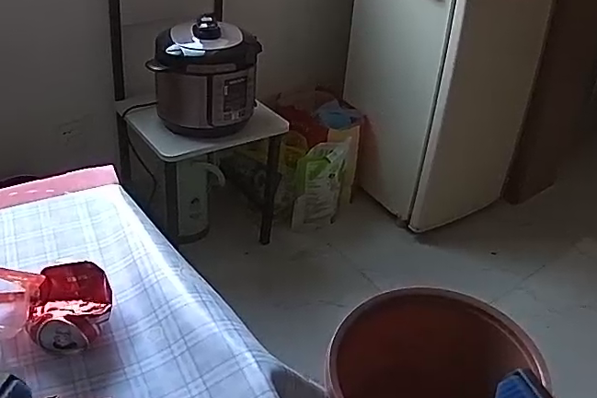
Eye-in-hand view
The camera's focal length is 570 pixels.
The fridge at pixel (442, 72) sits 154 cm from the camera.
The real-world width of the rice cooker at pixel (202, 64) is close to 27 cm.
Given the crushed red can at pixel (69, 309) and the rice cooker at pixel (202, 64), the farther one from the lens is the rice cooker.
